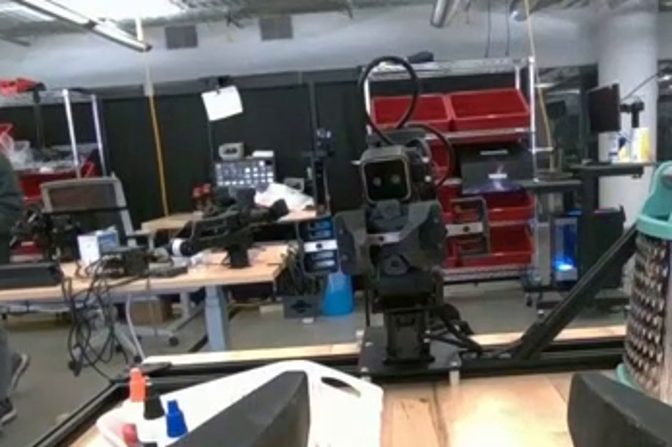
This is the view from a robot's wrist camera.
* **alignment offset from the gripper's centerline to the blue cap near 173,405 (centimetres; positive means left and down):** [16, 16]
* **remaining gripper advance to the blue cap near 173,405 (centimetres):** 28
